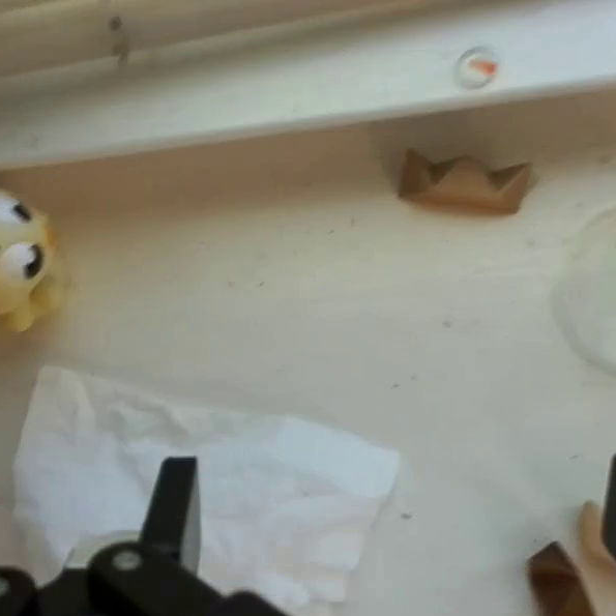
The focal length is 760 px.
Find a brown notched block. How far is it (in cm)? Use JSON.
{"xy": [455, 182], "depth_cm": 39.8}
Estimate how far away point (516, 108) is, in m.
0.42
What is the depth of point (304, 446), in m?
0.41
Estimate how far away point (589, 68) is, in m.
0.34
